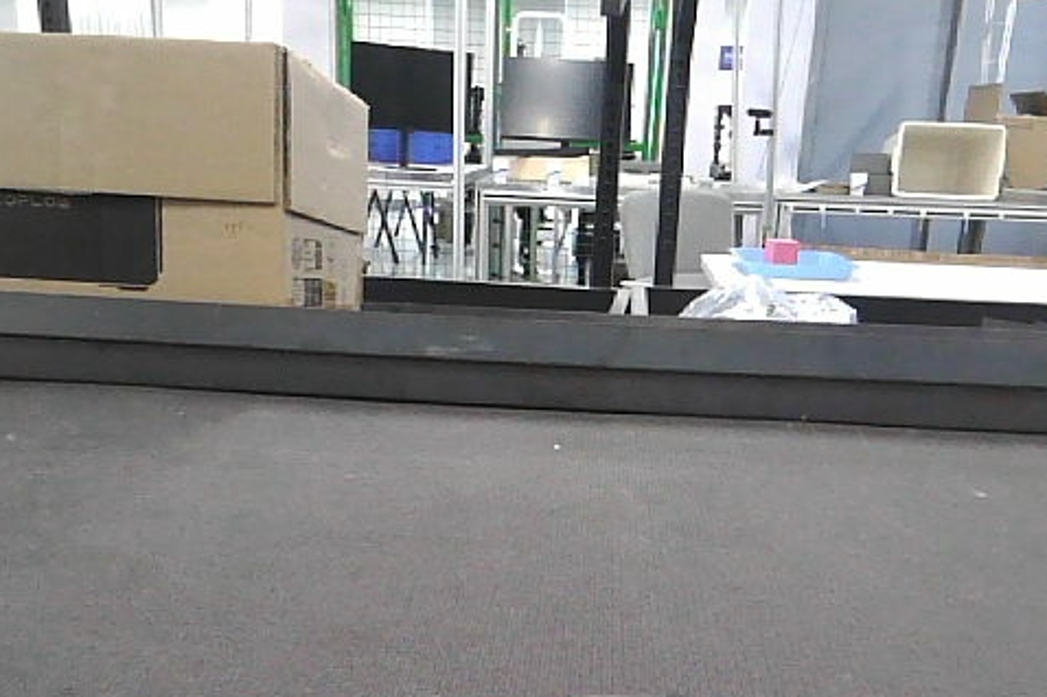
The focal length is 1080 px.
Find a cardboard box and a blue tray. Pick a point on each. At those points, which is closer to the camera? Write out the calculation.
Cardboard box: at (40, 163), depth ~ 91.4 cm
Blue tray: at (820, 266), depth ~ 211.5 cm
Comparison: 91.4 < 211.5
Closer: cardboard box
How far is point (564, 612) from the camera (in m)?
0.547
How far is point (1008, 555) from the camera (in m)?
0.639
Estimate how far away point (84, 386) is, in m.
0.930
